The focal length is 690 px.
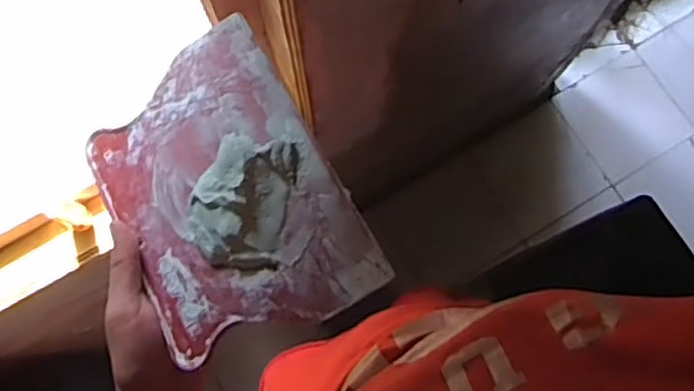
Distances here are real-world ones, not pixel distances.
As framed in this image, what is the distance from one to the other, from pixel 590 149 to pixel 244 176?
5.777ft

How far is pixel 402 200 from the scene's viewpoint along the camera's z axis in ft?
6.197

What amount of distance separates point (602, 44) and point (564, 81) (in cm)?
15.4

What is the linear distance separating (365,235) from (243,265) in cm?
7.7

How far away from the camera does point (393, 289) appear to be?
1.792 m

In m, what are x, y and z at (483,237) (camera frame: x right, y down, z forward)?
(0.382, 0.116, 1.939)

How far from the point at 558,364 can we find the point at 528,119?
5.951 ft

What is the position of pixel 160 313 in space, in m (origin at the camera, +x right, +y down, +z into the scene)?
(-0.116, 0.073, 0.429)

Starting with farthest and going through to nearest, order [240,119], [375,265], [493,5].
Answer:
[493,5] > [240,119] > [375,265]

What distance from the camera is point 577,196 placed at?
197.7cm

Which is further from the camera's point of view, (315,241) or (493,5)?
(493,5)

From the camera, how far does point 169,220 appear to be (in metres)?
0.442

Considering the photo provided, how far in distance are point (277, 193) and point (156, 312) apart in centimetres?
10.6

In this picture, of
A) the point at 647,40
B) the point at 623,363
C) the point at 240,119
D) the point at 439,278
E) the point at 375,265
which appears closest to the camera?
the point at 623,363

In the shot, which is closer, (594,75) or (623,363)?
(623,363)

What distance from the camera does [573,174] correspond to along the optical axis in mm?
1994

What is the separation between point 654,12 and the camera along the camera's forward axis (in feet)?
6.902

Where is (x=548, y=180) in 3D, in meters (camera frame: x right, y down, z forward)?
(0.579, -0.043, 1.989)

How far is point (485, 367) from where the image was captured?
338 mm

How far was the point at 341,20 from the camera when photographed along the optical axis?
74.2 cm

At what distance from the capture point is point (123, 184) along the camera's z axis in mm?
460

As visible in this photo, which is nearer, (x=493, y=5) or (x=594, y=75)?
(x=493, y=5)

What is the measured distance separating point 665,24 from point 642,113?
331mm
